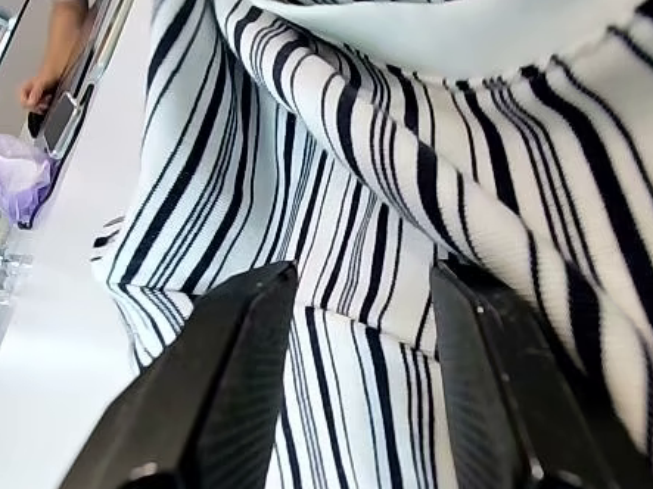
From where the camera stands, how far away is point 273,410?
0.273ft

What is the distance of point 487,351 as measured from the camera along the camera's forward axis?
0.06m

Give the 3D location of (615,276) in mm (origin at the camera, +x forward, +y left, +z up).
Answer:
(69, -48, -5)

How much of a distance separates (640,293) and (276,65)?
0.349 feet

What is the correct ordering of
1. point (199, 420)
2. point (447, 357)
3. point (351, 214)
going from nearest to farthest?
point (199, 420), point (447, 357), point (351, 214)

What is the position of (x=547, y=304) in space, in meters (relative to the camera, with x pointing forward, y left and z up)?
(0.067, -0.035, -0.010)

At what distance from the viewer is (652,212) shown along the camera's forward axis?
0.07 m

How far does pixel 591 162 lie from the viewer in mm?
77

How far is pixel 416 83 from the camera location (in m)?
0.12

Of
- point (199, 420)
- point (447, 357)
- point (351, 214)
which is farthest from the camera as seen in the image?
point (351, 214)

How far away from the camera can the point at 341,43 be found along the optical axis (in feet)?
0.42

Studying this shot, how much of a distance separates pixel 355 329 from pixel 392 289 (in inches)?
0.61

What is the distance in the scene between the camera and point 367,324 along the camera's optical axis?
114 millimetres

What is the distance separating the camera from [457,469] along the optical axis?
0.07 m

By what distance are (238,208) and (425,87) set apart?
0.270 feet

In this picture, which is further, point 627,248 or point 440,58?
point 440,58

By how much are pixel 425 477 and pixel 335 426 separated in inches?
1.19

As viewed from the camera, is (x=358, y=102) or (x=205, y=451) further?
(x=358, y=102)

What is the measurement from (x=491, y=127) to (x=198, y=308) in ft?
0.23

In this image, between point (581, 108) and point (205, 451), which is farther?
point (581, 108)

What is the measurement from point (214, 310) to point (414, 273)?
49mm

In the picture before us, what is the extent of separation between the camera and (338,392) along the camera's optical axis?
116mm

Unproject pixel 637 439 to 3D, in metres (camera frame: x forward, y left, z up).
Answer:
(0.057, -0.043, -0.027)
